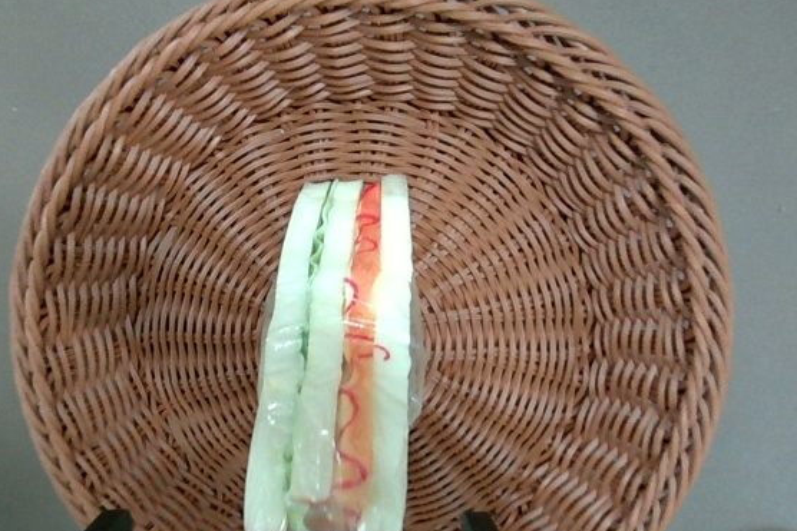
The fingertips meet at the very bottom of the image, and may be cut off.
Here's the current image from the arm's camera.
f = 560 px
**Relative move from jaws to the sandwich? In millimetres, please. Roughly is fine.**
10 to the right, then 37 up, then 21 forward

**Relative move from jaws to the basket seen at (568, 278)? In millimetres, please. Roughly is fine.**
117 to the right, then 66 up, then 105 forward

